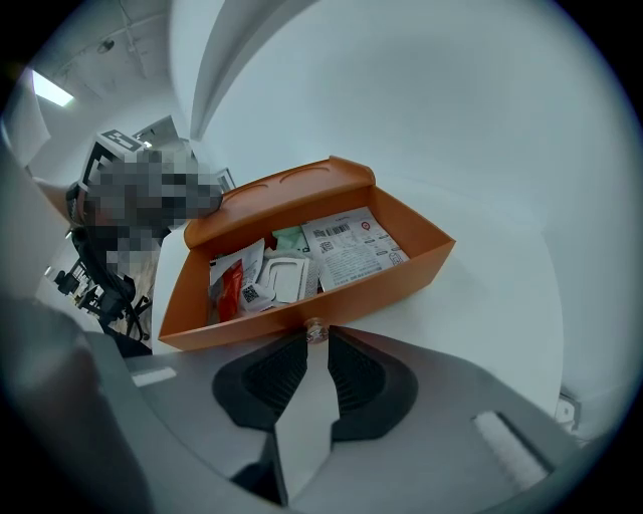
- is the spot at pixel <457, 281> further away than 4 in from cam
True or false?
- true
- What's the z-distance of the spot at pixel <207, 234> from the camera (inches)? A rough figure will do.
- Somewhere near 6 in.
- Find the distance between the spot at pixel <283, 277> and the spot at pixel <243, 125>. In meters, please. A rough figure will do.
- 1.17 m or so.
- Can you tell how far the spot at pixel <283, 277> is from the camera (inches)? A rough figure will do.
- About 6 in.
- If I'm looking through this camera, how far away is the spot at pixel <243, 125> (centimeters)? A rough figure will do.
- The spot at pixel <243, 125> sits about 76 cm away.
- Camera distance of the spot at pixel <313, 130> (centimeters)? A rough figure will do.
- 46 cm from the camera.
